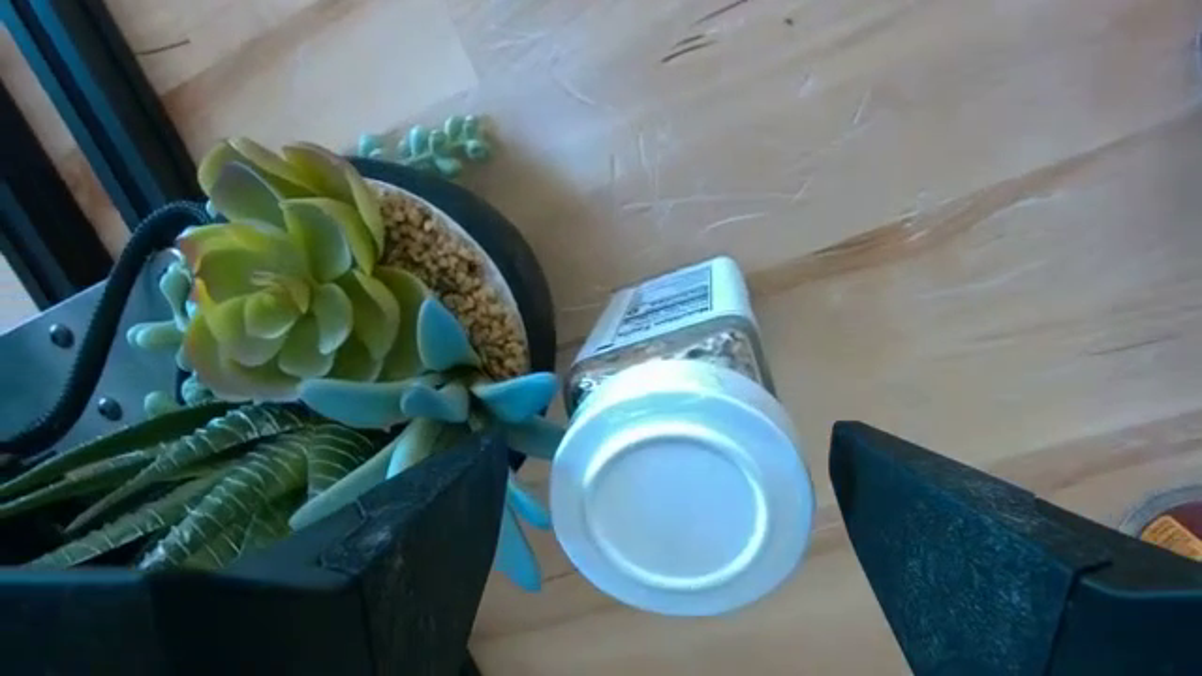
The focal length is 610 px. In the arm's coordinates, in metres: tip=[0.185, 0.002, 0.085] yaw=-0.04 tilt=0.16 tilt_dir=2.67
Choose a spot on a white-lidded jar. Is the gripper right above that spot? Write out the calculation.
White-lidded jar: pixel (680, 477)
Where the gripper would land: (661, 449)
Error right in the picture ≈ 0.004 m
Error up in the picture ≈ 0.000 m
Picture right, in the arm's axes = (cos(yaw), sin(yaw)) = (cos(-0.04), sin(-0.04)) = (0.999, -0.040)
Picture up, in the arm's axes = (-sin(yaw), cos(yaw)) = (0.040, 0.999)
Move = error right × picture right + error up × picture up = 0.004 × (0.999, -0.040) + 0.000 × (0.040, 0.999) = (0.004, 0.000) m
Target = tip + move = (0.185, 0.002) + (0.004, 0.000) = (0.189, 0.002) m
Distance to move = √(0.004² + 0.000²) = 0.004 m
Lined up (within 0.02 m)? 0.004 < 0.02, so yes
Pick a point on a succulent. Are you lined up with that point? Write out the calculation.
Succulent: pixel (308, 254)
Where the gripper would land: (661, 449)
Error right in the picture ≈ -0.076 m
Error up in the picture ≈ 0.031 m
Picture right, in the arm's axes = (cos(yaw), sin(yaw)) = (cos(-0.04), sin(-0.04)) = (0.999, -0.040)
Picture up, in the arm's axes = (-sin(yaw), cos(yaw)) = (0.040, 0.999)
Move = error right × picture right + error up × picture up = -0.076 × (0.999, -0.040) + 0.031 × (0.040, 0.999) = (-0.075, 0.034) m
Target = tip + move = (0.185, 0.002) + (-0.075, 0.034) = (0.110, 0.036) m
Distance to move = √((-0.075)² + 0.034²) = 0.082 m
Lined up (within 0.02 m)? 0.082 ≥ 0.02, so no
